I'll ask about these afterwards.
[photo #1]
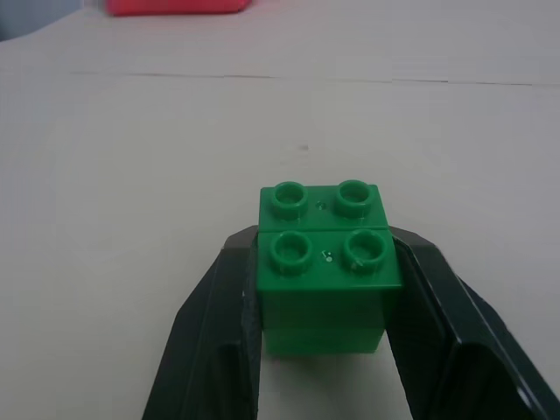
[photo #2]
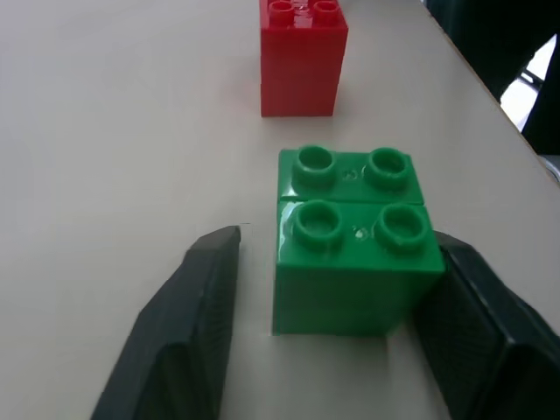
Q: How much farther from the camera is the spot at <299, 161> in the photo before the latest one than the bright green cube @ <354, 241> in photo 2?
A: 3.9 inches
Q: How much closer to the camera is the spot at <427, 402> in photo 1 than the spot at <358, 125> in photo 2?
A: 3.1 inches
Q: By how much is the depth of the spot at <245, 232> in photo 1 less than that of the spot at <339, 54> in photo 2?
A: 1.5 inches
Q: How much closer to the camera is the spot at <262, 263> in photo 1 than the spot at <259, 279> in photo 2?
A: 0.8 inches
